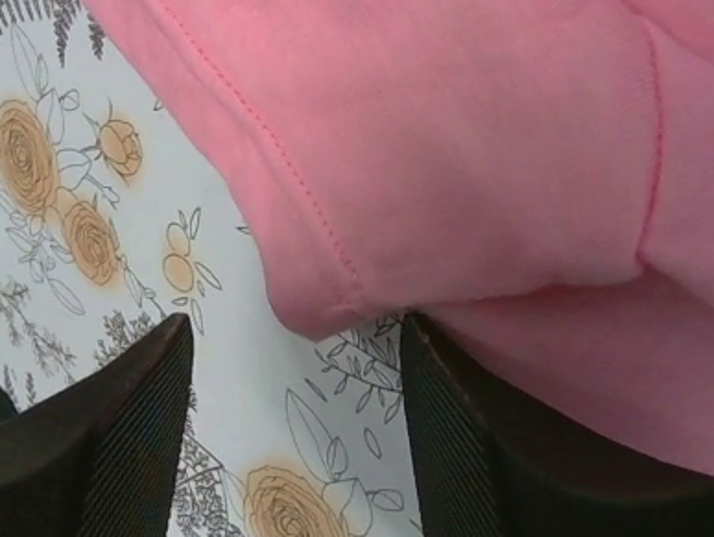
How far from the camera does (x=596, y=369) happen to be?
0.413ft

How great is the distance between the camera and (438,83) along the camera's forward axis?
0.113m

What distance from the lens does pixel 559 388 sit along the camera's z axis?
13.2cm

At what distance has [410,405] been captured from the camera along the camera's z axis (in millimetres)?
136

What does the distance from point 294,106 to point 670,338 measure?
0.076 metres

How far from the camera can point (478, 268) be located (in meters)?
0.119

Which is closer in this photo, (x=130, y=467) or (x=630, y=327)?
(x=130, y=467)

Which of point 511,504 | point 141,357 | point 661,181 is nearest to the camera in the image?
point 511,504

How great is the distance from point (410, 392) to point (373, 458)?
4.3 cm

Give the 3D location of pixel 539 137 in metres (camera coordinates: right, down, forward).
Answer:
(0.026, -0.019, 0.103)

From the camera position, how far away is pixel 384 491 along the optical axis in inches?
6.83

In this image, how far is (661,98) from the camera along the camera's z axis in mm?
94

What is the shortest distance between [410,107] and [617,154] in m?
0.035

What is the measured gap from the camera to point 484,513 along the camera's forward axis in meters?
0.083

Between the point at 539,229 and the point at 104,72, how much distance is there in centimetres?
13.6

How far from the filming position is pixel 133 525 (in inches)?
3.85

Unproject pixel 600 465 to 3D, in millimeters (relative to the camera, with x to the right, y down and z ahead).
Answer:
(25, 20, 78)

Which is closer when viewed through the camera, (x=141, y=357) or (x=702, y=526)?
(x=702, y=526)

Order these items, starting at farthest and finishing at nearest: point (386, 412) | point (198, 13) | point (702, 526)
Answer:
point (386, 412) → point (198, 13) → point (702, 526)

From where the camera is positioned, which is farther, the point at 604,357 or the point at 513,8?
the point at 604,357

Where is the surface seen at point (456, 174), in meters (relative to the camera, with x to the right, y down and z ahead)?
(0.016, -0.015, 0.115)

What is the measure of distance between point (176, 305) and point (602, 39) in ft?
0.462

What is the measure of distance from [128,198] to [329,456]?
0.091 m
